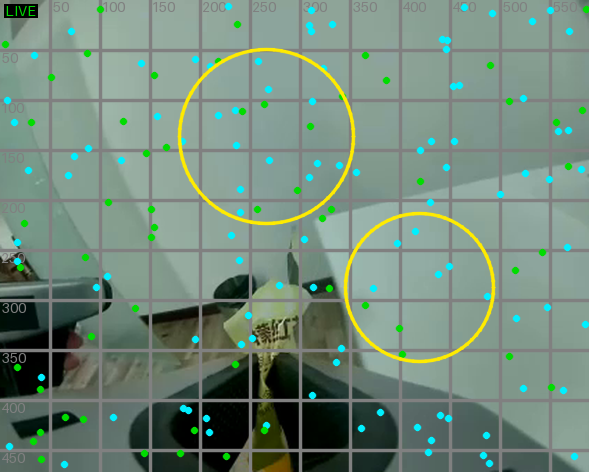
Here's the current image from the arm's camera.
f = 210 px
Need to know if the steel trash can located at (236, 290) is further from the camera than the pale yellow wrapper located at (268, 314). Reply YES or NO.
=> YES
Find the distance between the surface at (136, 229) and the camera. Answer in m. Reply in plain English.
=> Along the camera's viewing axis, the surface at (136, 229) is 1.077 m out.
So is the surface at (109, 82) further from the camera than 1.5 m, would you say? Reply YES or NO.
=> NO
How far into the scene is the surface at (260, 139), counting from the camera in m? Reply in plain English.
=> Relative to the camera, the surface at (260, 139) sits at a depth of 0.933 m.
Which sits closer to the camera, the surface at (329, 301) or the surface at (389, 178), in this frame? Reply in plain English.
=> Checking the surface at (329, 301) against the surface at (389, 178), the one with less depth is the surface at (389, 178).
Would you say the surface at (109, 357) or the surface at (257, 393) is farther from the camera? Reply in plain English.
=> Comparing the surface at (109, 357) with the surface at (257, 393), the object at greater depth is the surface at (109, 357).
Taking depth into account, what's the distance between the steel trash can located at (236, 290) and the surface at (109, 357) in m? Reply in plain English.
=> Measured in 3D, the distance from the steel trash can located at (236, 290) to the surface at (109, 357) is 1.221 m.
